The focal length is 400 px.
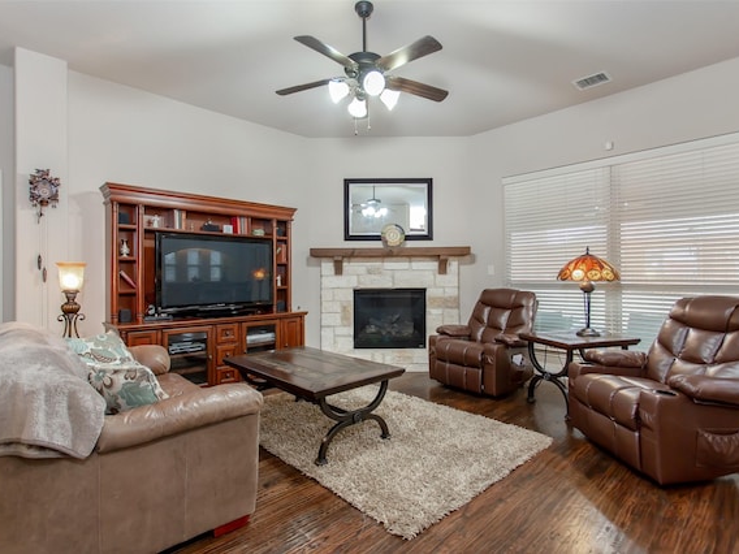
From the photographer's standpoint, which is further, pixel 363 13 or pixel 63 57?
pixel 63 57

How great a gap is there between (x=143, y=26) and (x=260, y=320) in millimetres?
2771

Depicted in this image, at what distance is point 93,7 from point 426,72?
8.37 feet

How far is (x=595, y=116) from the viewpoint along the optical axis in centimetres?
423

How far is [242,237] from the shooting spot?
449 centimetres

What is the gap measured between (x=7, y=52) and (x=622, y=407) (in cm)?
530

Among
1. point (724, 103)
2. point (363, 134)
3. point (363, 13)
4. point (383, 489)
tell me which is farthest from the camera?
point (363, 134)

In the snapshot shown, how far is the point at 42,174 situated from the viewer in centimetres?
348

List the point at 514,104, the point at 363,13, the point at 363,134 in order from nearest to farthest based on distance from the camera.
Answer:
the point at 363,13, the point at 514,104, the point at 363,134

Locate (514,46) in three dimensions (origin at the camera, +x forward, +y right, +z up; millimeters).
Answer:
(3209, 1164, 1850)

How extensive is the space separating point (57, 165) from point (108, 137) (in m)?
0.57

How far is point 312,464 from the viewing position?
8.13 feet

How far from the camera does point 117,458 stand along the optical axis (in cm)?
158

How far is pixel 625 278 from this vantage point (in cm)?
407

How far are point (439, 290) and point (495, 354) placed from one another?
63.7 inches

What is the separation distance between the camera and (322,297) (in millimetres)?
5314

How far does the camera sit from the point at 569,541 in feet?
5.81

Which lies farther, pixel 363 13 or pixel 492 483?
pixel 363 13

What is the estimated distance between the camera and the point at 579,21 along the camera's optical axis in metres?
2.89

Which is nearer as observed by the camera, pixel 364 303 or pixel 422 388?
pixel 422 388

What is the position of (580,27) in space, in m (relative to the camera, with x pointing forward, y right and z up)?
(2.96, 1.57, 1.85)

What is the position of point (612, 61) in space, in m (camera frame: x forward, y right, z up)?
(3.45, 2.11, 1.87)

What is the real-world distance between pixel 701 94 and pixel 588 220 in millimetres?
1427
